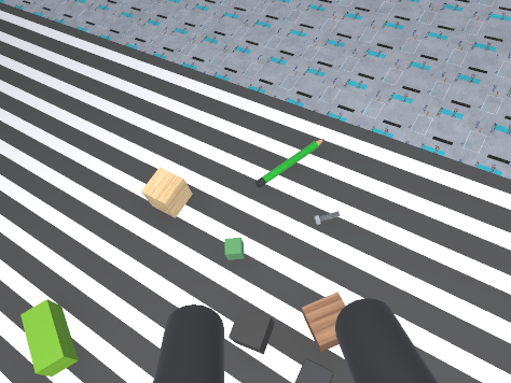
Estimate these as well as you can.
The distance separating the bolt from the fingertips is 360 millimeters.
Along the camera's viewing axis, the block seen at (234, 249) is 433 millimeters out.
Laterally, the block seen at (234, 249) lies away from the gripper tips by 4 millimeters left.
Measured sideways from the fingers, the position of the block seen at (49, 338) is 189 millimeters left.
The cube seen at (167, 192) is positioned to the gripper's left.
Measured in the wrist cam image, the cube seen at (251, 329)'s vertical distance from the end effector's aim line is 181 millimeters down.
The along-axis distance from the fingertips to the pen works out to 388 millimeters.
